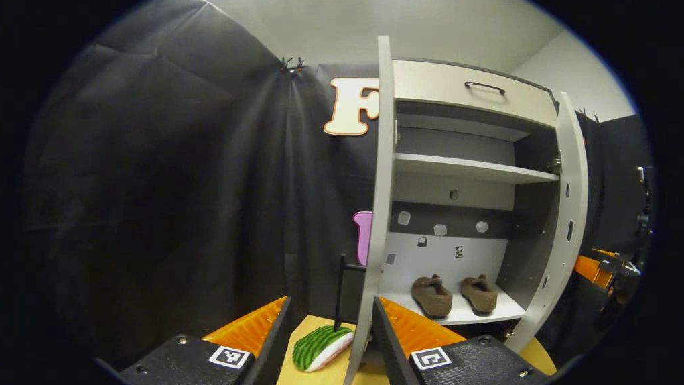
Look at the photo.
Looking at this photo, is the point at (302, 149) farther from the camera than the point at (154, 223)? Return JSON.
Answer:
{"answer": true}
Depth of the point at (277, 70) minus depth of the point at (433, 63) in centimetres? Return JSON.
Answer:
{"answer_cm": 32.2}
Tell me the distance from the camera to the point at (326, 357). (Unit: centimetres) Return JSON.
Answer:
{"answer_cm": 45.1}
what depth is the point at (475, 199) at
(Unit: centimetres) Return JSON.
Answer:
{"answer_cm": 57.2}
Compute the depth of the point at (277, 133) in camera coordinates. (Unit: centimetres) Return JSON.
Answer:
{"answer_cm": 79.5}
